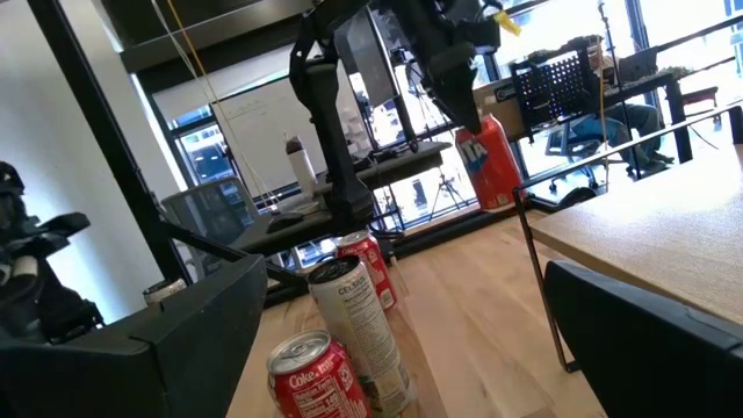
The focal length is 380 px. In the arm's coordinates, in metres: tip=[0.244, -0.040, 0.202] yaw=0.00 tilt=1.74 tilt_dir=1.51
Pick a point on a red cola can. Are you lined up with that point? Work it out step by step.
Red cola can: pixel (483, 149)
Spot straight below the gripper: below the picture
Error right in the picture ≈ 0.126 m
Error up in the picture ≈ 0.390 m
Picture right, in the arm's axes = (cos(yaw), sin(yaw)) = (cos(0.00), sin(0.00)) = (1.000, 0.000)
Picture up, in the arm's axes = (-sin(yaw), cos(yaw)) = (0.000, 1.000)
Move = error right × picture right + error up × picture up = 0.126 × (1.000, 0.000) + 0.390 × (0.000, 1.000) = (0.126, 0.390) m
New position = tip + move = (0.244, -0.040) + (0.126, 0.390) = (0.370, 0.350) m
Length of the move = √(0.126² + 0.390²) = 0.410 m
Lined up (within 0.02 m)? 0.410 ≥ 0.02, so no
